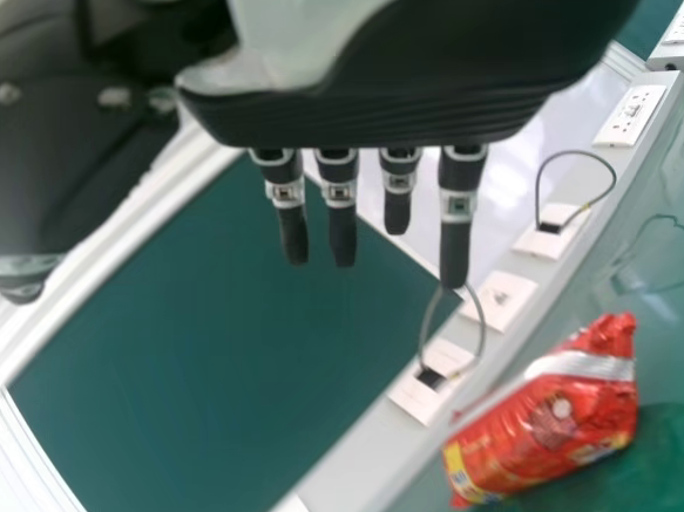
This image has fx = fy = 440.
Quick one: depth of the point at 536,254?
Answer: About 0.59 m
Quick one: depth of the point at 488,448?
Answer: About 0.20 m
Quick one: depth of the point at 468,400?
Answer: About 0.50 m
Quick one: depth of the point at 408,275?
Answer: About 0.65 m
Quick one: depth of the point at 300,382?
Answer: About 0.60 m
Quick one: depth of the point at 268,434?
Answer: About 0.57 m
